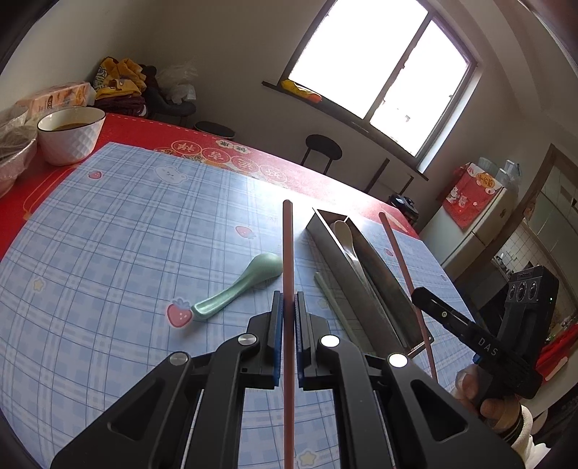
> What's the distance between the spot at pixel x=348, y=168 and the spot at pixel x=443, y=96? [millimetres]
approx. 1216 millimetres
> distance camera the spot at pixel x=348, y=168
[millimetres]
approx. 1504 millimetres
> Farther one, the spot at pixel x=256, y=175 or the spot at pixel x=443, y=96?
the spot at pixel x=443, y=96
> How far is the spot at pixel x=464, y=311 from me, looking through this camera? [millimetres]
approx. 471 millimetres
> how about the spot at pixel x=271, y=190, is it farther than 710 millimetres from the camera
True or false?
false
